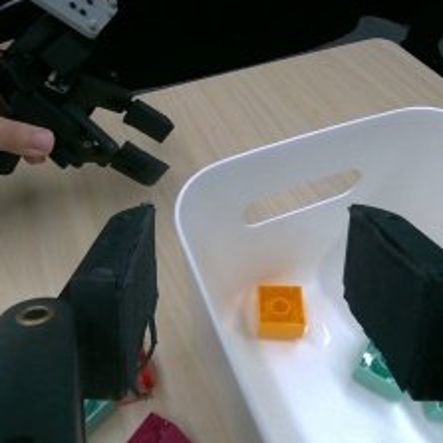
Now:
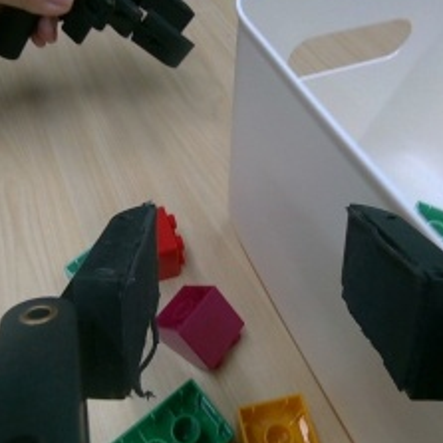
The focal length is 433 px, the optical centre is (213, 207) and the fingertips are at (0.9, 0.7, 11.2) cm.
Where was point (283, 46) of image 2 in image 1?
[233, 209]
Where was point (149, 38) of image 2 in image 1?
[126, 167]
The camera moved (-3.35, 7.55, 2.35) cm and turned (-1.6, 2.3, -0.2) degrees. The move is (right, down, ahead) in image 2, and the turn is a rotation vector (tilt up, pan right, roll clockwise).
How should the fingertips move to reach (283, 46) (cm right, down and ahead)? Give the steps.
In image 1: (233, 209)
Lens distortion: small
Without the rotation = (233, 209) rotated by (1.6, -2.3, 0.2) degrees = (216, 197)
Disparity in y = 197 - 46 = 151 px
Pixels from centre = 197 - 207 = -10 px
Depth = (focal length * move down - pixels from centre * move ahead) / disparity = (433 * 7.55 - (-10) * 2.35) / 151 = (3269.15 - (-23.5)) / 151 = 3292.65 / 151 = 21.8 cm
Right of the camera = (x - centre x) * depth / focal length = (283 - 213) * 21.8 / 433 = 3.5 cm
Down from the camera = (y - centre y) * depth / focal length = (46 - 207) * 21.8 / 433 = -8.1 cm
From the fingertips = (right, down, depth) - fingertips = (3.5, -8.1, 21.8) - (0.9, 0.7, 11.2) = (2.6, -8.8, 10.6) cm
Between the fingers? no
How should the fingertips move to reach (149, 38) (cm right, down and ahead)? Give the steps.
In image 1: (126, 167)
Lens distortion: small
Without the rotation = (126, 167) rotated by (1.6, -2.3, 0.2) degrees = (108, 154)
Disparity in y = 154 - 38 = 116 px
Pixels from centre = 154 - 207 = -53 px
Depth = (focal length * move down - pixels from centre * move ahead) / disparity = (433 * 7.55 - (-53) * 2.35) / 116 = (3269.15 - (-124.55)) / 116 = 3393.7 / 116 = 29.3 cm
Right of the camera = (x - centre x) * depth / focal length = (149 - 213) * 29.3 / 433 = -4.3 cm
Down from the camera = (y - centre y) * depth / focal length = (38 - 207) * 29.3 / 433 = -11.4 cm
From the fingertips = (right, down, depth) - fingertips = (-4.3, -11.4, 29.3) - (0.9, 0.7, 11.2) = (-5.2, -12.1, 18.1) cm
Between the fingers? no
